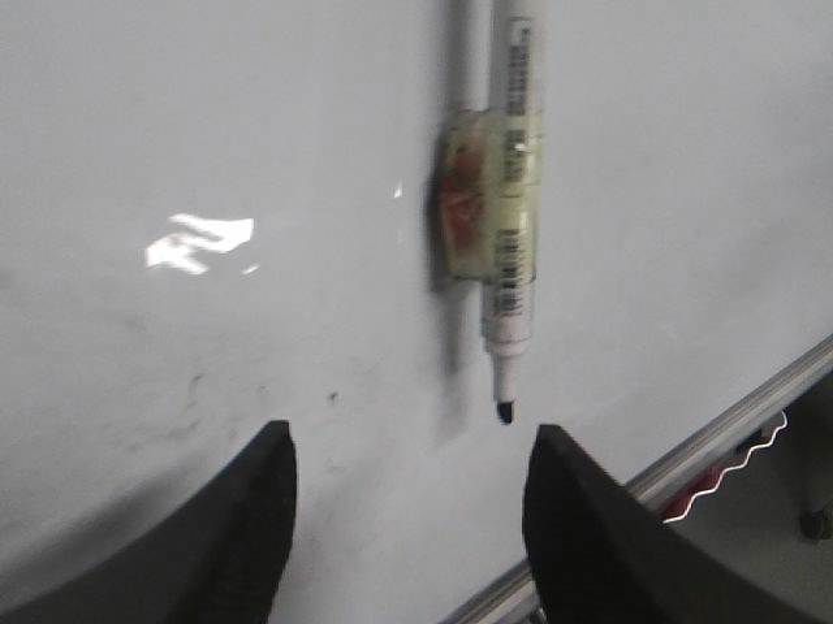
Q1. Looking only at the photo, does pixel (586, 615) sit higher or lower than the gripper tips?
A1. In the photo, pixel (586, 615) appears lower than the gripper tips.

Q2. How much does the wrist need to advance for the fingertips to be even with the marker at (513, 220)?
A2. Around 61 millimetres to go.

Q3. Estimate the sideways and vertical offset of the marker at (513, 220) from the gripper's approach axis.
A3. It's 26 millimetres to the right and 30 millimetres up.

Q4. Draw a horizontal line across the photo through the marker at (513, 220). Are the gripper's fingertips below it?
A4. Yes.

